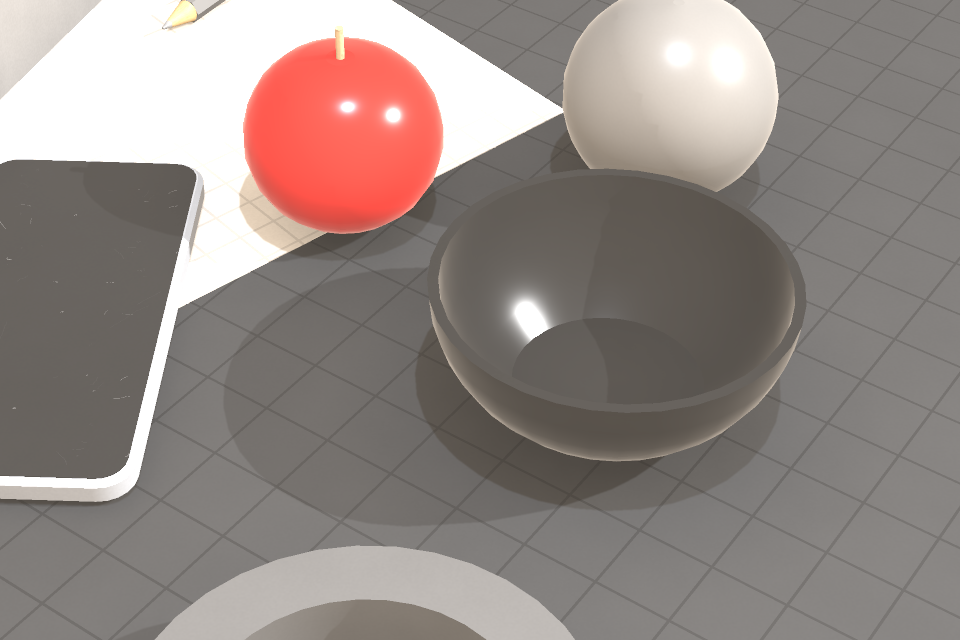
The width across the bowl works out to 9.8 centimetres.
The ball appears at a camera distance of 53.7 centimetres.
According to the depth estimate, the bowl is 53.5 centimetres from the camera.
